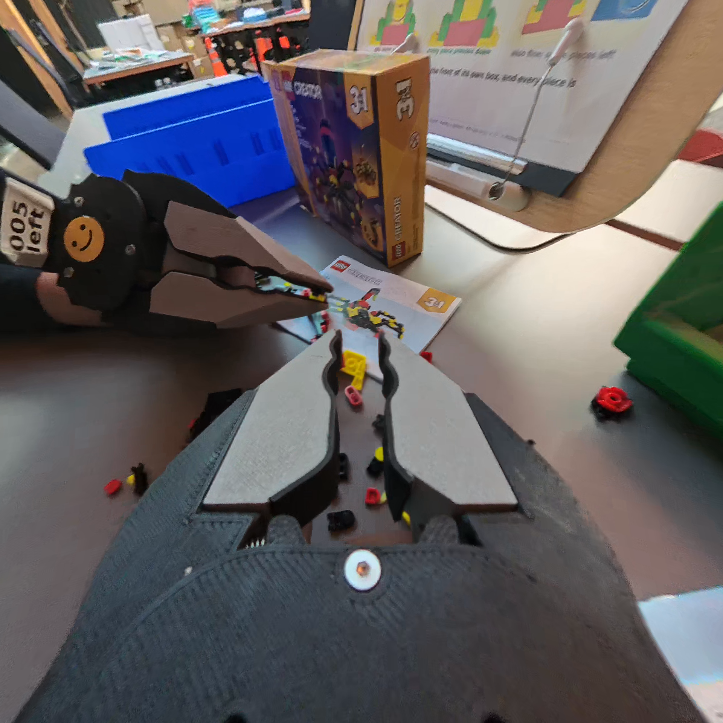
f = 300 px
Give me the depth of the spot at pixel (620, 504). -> 15.0cm
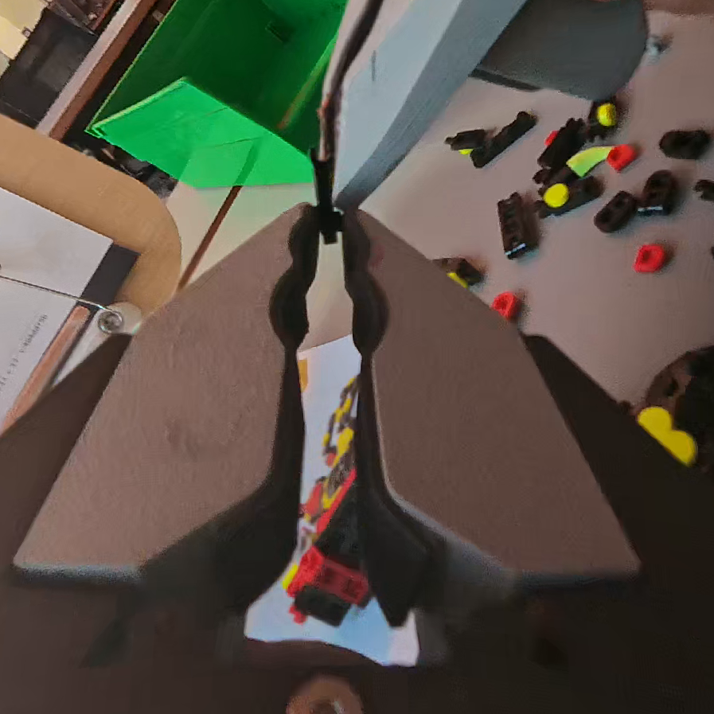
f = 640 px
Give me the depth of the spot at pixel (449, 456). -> 7.9cm
